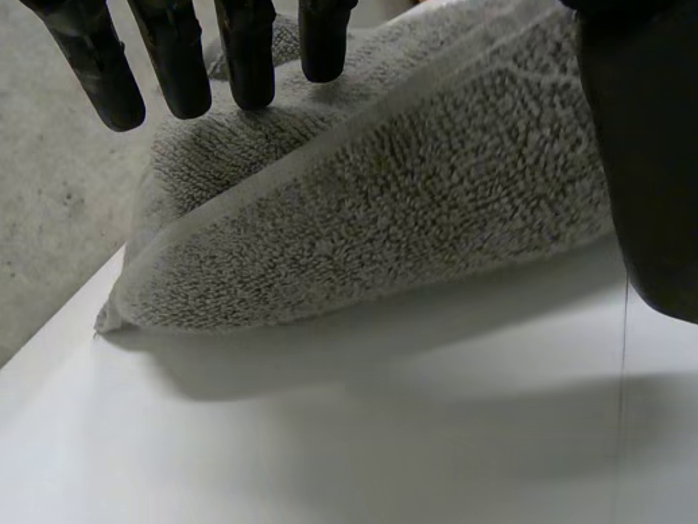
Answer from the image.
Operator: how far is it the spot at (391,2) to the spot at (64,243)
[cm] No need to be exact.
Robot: approx. 95 centimeters
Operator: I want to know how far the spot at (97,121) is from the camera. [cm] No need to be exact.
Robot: approx. 62 centimeters
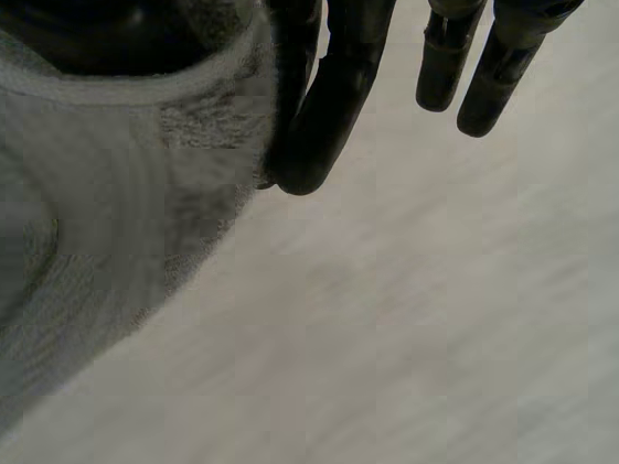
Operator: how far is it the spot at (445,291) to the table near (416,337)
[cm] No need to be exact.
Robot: approx. 7 centimeters
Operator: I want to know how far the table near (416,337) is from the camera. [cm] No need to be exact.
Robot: approx. 56 centimeters
